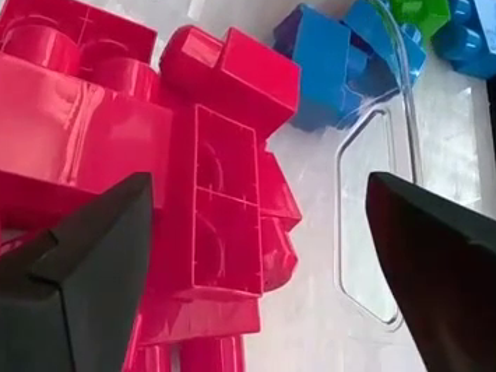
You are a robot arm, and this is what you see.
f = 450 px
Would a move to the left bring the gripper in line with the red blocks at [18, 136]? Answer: yes
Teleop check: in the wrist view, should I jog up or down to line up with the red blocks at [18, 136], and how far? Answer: 0.5 cm up
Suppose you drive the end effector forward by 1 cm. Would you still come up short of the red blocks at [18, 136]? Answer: yes
